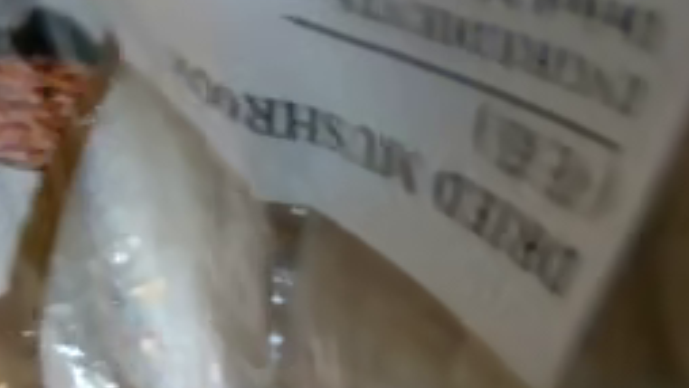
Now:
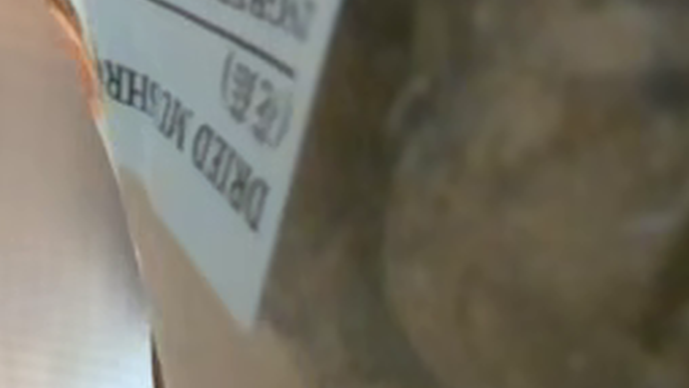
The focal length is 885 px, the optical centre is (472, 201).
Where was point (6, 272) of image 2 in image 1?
out of view
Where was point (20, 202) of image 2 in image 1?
out of view
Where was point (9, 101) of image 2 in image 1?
out of view
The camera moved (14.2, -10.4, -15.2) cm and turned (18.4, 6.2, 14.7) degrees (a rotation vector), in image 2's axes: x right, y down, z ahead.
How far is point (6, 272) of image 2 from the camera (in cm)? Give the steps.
Same point in image 1: out of view, so can't triangulate
Estimated depth ~ 22.3 cm
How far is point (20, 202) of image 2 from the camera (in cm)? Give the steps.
Same point in image 1: out of view, so can't triangulate
Estimated depth ~ 22.2 cm
